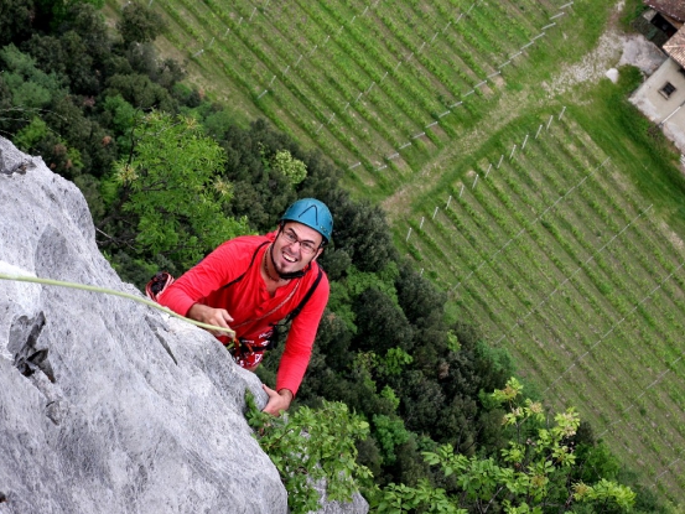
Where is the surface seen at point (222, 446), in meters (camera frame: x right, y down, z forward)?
(-1.58, 2.50, 11.09)

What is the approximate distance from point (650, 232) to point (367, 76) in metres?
18.7

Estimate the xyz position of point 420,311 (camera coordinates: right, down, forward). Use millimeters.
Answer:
(3516, 2455, 37703)

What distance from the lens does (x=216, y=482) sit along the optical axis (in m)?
10.3

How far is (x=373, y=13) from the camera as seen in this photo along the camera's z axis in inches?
1918

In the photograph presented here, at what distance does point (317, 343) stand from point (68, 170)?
11179 millimetres

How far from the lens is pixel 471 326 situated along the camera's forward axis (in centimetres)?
3967

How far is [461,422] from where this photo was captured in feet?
109

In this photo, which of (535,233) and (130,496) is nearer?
(130,496)

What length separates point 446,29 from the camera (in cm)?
4976

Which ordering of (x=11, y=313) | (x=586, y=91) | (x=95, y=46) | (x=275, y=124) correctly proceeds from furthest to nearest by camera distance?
(x=586, y=91) > (x=275, y=124) > (x=95, y=46) > (x=11, y=313)

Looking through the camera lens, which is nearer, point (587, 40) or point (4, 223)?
point (4, 223)

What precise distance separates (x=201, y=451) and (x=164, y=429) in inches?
33.6

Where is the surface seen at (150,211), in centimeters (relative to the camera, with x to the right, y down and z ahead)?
(-653, -156, 2871)

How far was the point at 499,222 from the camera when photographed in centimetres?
4498

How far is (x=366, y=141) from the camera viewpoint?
1771 inches

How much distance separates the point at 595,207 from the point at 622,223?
1.91 metres

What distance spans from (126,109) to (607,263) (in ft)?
89.0

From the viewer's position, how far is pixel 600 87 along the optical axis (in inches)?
2033

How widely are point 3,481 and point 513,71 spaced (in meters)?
46.8

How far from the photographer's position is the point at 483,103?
1918 inches

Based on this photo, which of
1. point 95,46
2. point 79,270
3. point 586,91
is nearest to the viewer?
point 79,270

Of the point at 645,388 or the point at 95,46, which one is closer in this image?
the point at 95,46
